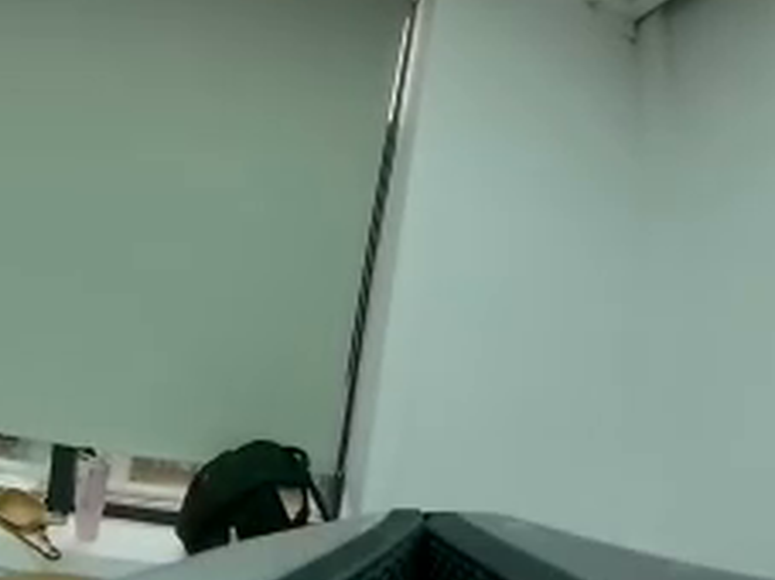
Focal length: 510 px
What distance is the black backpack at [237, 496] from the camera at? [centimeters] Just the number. 128.1
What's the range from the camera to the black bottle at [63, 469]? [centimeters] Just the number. 137.0
